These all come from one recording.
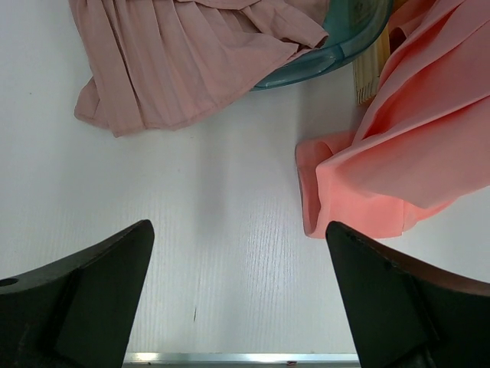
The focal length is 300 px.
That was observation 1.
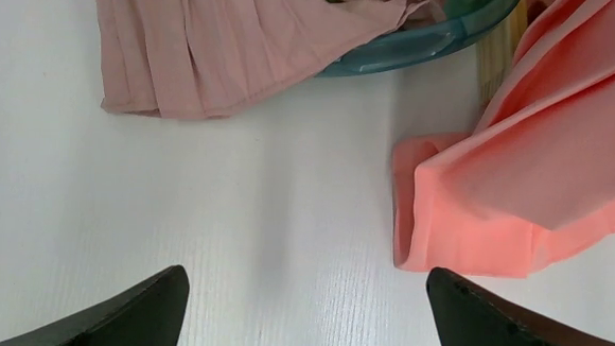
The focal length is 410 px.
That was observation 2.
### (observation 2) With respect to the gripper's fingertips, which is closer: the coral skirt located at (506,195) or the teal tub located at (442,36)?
The coral skirt

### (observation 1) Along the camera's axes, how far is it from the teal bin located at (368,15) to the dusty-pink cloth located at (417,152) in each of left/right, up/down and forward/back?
Right by 0.1 cm, down by 15.0 cm, back by 8.5 cm

